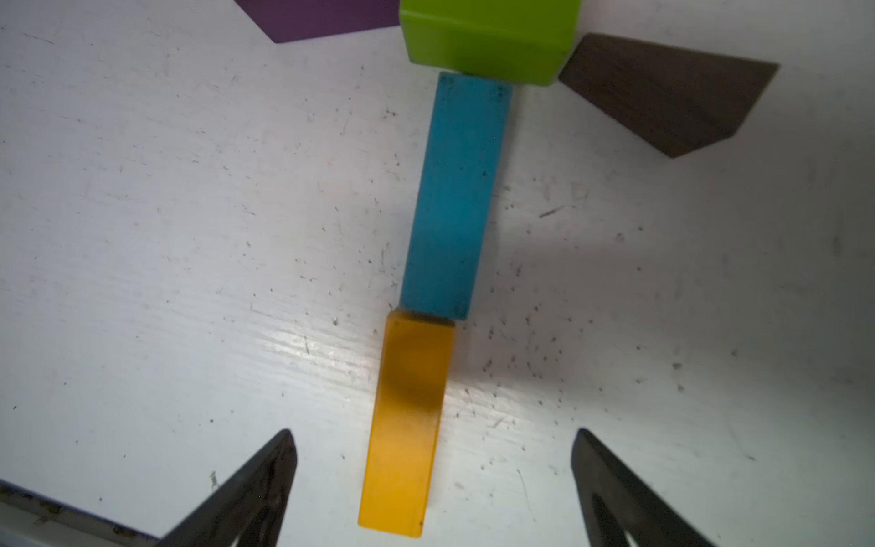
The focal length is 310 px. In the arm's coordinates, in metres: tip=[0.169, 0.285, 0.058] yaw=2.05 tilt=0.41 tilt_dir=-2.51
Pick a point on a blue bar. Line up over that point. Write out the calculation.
Blue bar: pixel (457, 194)
Spot straight below the gripper: (442, 393)
Offset right in the image ≈ 0.005 m
Offset up in the image ≈ 0.077 m
Image right, in the arm's axes = (cos(yaw), sin(yaw)) = (cos(2.05), sin(2.05)) = (-0.461, 0.887)
Image up, in the arm's axes = (-sin(yaw), cos(yaw)) = (-0.887, -0.461)
Move = offset right × image right + offset up × image up = 0.005 × (-0.461, 0.887) + 0.077 × (-0.887, -0.461) = (-0.071, -0.031) m
New position = tip + move = (0.169, 0.285) + (-0.071, -0.031) = (0.098, 0.254) m
Distance to move = √((-0.071)² + (-0.031)²) = 0.077 m
Lined up before the move (within 0.02 m)? 0.077 ≥ 0.02, so no
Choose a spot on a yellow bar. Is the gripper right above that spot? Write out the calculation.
Yellow bar: pixel (408, 426)
Spot straight below the gripper: (442, 393)
Offset right in the image ≈ -0.015 m
Offset up in the image ≈ -0.014 m
Image right, in the arm's axes = (cos(yaw), sin(yaw)) = (cos(2.05), sin(2.05)) = (-0.461, 0.887)
Image up, in the arm's axes = (-sin(yaw), cos(yaw)) = (-0.887, -0.461)
Move = offset right × image right + offset up × image up = -0.015 × (-0.461, 0.887) + (-0.014) × (-0.887, -0.461) = (0.019, -0.007) m
New position = tip + move = (0.169, 0.285) + (0.019, -0.007) = (0.188, 0.278) m
Distance to move = √(0.019² + (-0.007)²) = 0.02025 m
Lined up (within 0.02 m)? 0.02025 ≥ 0.02, so no
